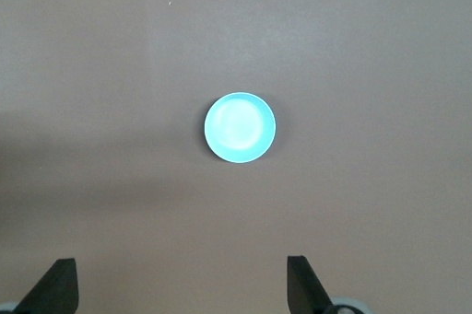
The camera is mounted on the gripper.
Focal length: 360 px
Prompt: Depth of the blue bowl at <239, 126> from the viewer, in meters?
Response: I'd say 0.638 meters.

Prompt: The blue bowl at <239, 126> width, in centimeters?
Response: Around 12.2 centimeters across.

